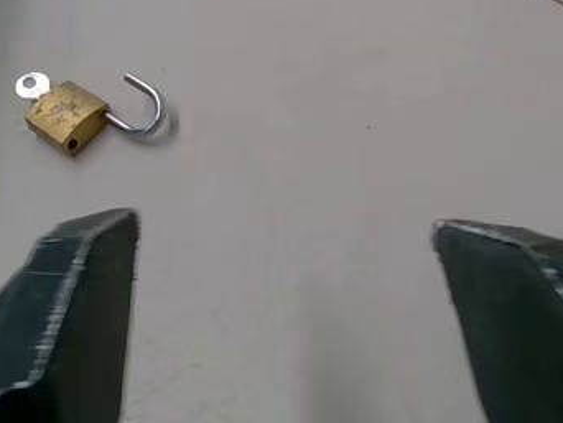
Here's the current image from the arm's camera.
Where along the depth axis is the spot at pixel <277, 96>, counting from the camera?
228 mm.
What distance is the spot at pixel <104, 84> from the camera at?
242 mm.
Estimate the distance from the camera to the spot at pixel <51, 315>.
66 mm.
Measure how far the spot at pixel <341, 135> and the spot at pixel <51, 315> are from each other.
160 mm.
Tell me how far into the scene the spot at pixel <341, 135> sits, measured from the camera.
216 mm.
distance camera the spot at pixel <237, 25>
248 mm.
